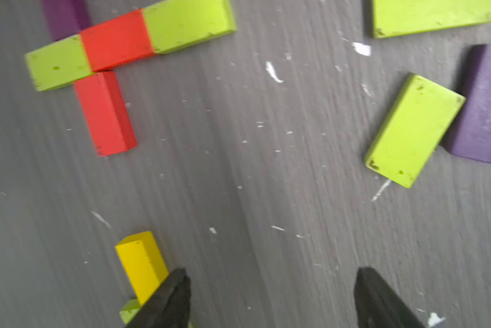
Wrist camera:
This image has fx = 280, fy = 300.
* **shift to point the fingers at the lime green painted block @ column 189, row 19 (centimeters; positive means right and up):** (-5.3, 6.3)
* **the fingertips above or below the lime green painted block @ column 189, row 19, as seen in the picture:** below
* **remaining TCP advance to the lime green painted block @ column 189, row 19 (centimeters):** 13.6
